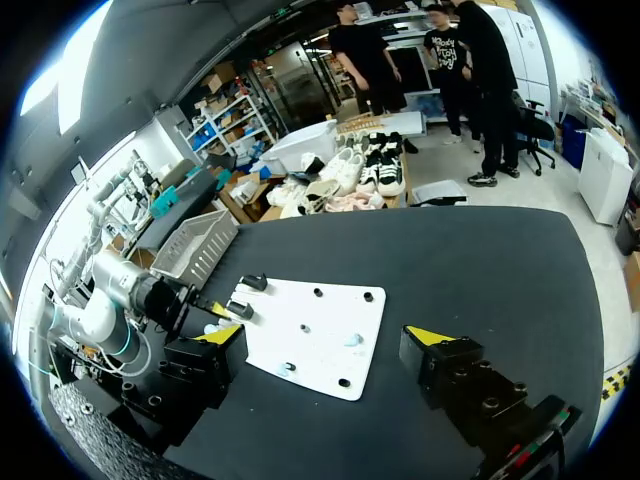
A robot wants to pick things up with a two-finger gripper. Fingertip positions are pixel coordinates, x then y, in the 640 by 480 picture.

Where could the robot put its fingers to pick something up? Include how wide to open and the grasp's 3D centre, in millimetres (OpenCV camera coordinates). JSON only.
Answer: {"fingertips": [[243, 331], [247, 296]], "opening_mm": 70, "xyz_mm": [-140, 111, 346]}

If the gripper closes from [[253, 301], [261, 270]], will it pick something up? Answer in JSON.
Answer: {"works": true}

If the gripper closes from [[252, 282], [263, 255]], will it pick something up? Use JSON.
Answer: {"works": false, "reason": "finger_hits_object"}

